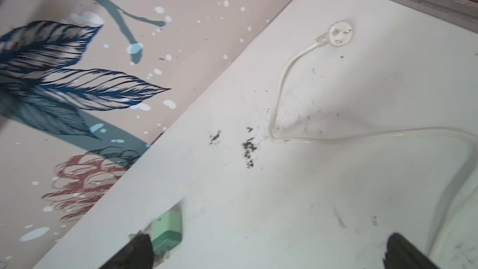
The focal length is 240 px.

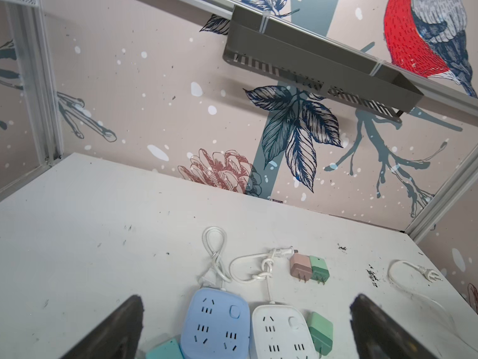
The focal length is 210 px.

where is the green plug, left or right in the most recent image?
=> right
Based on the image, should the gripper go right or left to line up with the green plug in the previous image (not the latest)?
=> left
